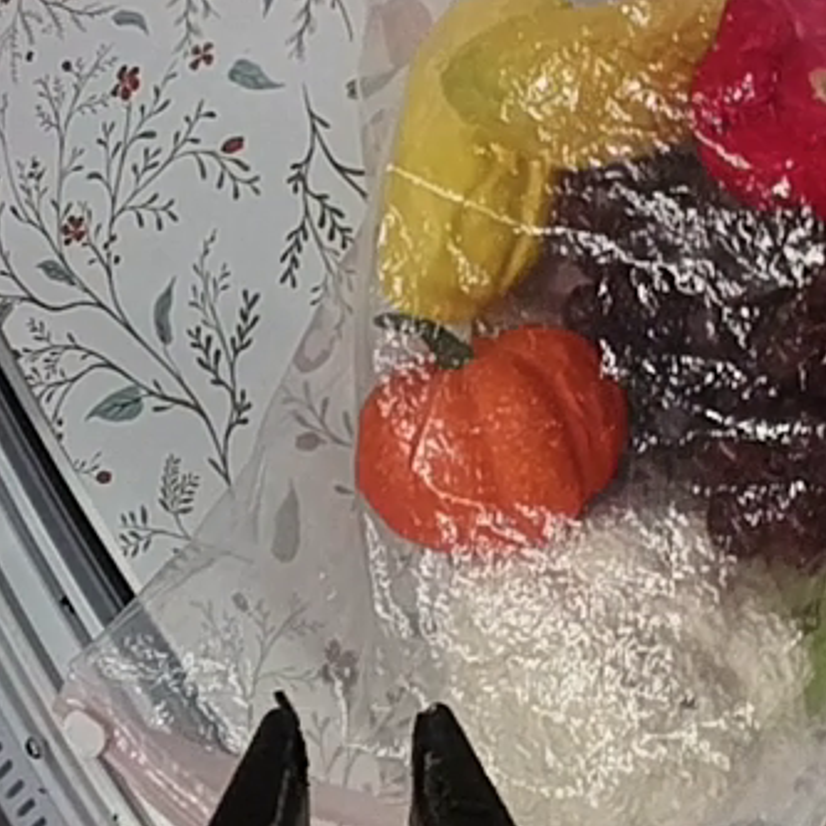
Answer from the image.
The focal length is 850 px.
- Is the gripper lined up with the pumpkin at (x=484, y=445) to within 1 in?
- no
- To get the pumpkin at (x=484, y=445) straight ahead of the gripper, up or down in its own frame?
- Move down.
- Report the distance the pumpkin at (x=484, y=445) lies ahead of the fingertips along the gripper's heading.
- The pumpkin at (x=484, y=445): 11.3 cm.
